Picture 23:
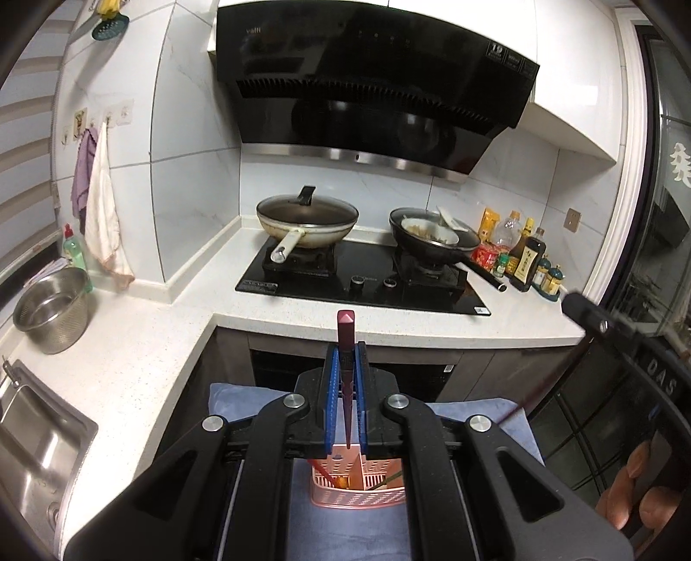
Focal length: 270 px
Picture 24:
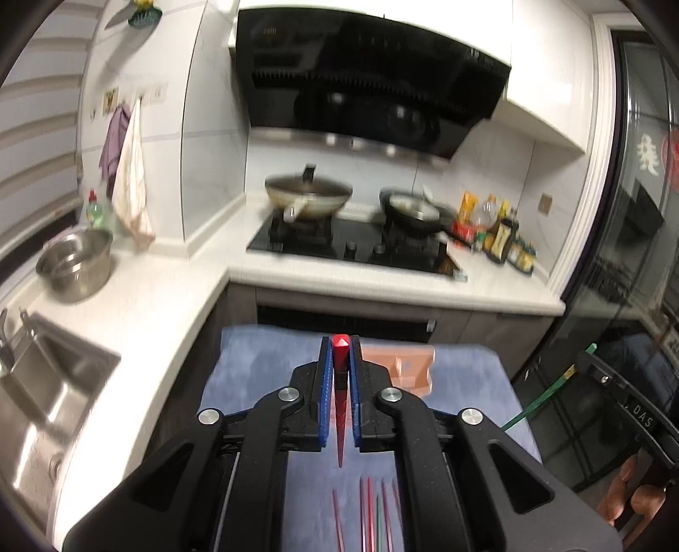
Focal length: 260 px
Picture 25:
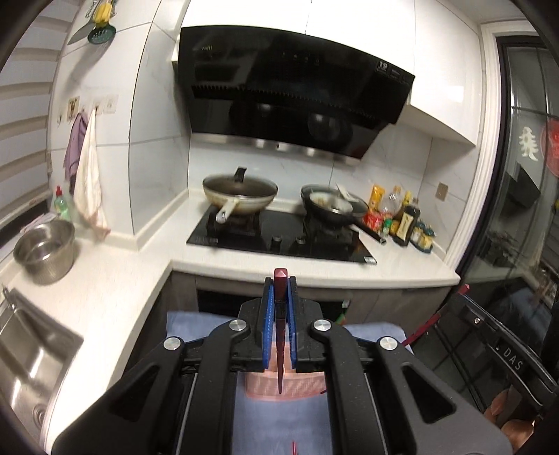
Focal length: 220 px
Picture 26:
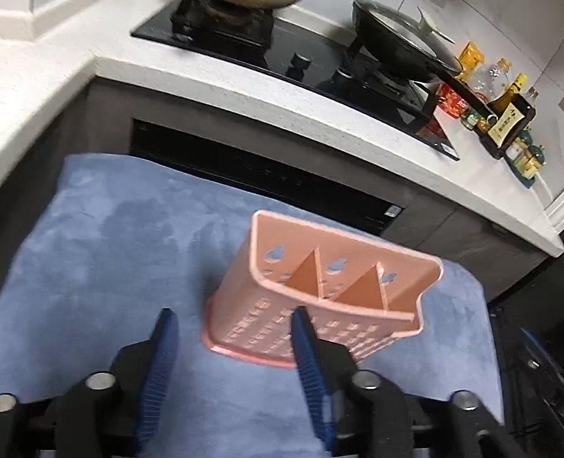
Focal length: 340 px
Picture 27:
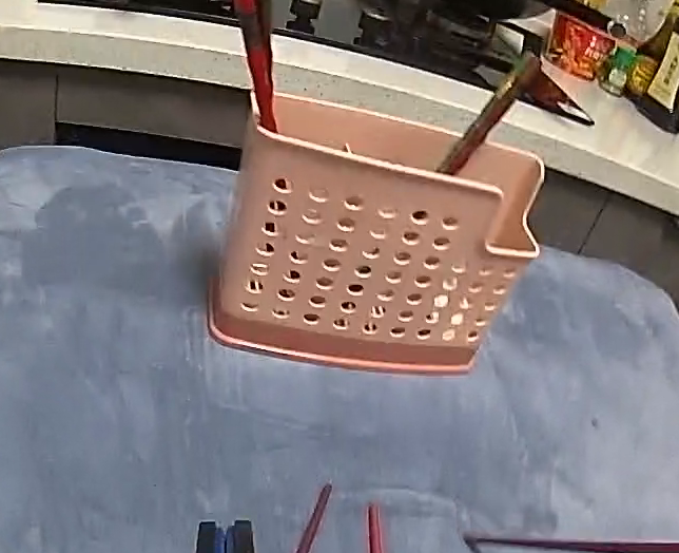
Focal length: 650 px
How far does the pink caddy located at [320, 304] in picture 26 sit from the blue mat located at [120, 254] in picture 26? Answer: approx 22.4 cm
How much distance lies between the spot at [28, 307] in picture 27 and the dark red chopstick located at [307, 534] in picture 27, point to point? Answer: Just about 21.9 cm.
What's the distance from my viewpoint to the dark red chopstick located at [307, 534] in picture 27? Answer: Approximately 31.0 cm.
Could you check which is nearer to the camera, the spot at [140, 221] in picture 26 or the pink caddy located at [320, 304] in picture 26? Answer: Closer: the pink caddy located at [320, 304] in picture 26
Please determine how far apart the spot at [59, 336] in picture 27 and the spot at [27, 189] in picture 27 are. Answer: Just about 16.0 cm.
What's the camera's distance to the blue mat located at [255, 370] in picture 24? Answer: It's roughly 48.3 cm from the lens.
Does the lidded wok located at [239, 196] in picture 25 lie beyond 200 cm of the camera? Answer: no
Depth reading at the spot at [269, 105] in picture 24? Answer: The depth is 83.6 cm.
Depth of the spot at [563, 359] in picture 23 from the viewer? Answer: About 75.3 cm.
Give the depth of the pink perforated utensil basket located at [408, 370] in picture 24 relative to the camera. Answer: It's roughly 42.8 cm from the lens.
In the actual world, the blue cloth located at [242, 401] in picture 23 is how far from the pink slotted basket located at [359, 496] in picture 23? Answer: ~29.7 cm
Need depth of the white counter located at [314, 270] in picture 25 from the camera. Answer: Depth: 73.0 cm.
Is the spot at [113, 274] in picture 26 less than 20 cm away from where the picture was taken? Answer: no
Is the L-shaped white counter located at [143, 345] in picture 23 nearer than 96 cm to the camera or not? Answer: yes
